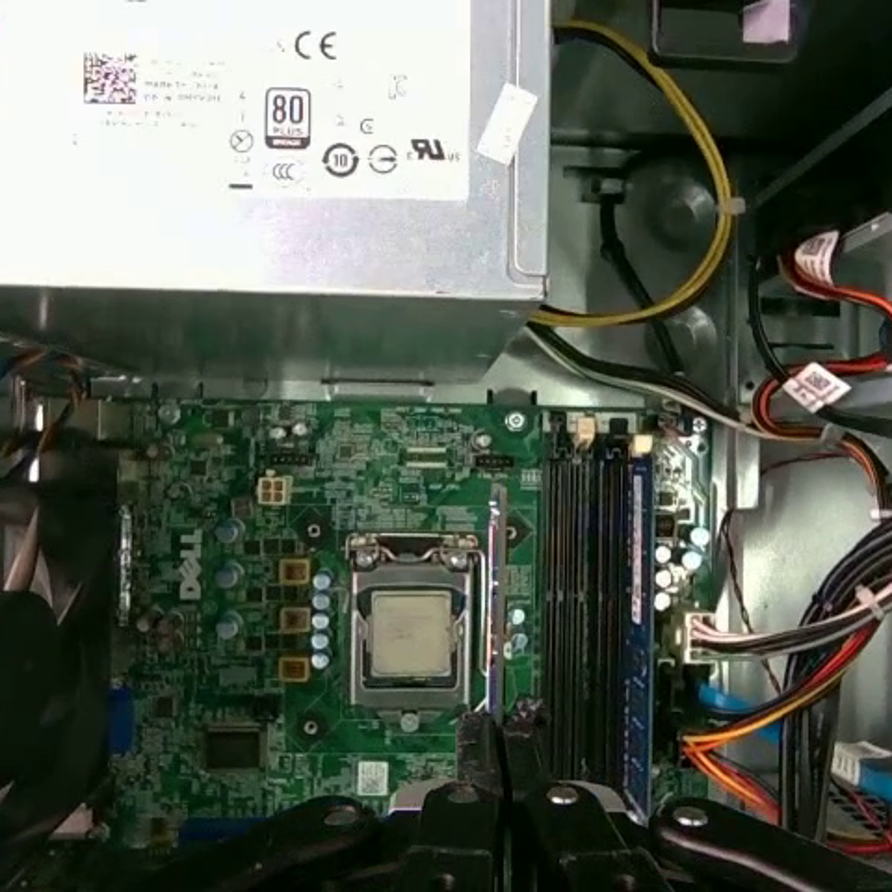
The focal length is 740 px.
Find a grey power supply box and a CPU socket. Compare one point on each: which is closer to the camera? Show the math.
Grey power supply box: at (192, 190), depth ≈ 14.1 cm
CPU socket: at (415, 584), depth ≈ 27.8 cm
Depths: 14.1 < 27.8
Closer: grey power supply box
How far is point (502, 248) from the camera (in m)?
0.144
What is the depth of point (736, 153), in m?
0.297
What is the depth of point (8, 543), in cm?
20.0
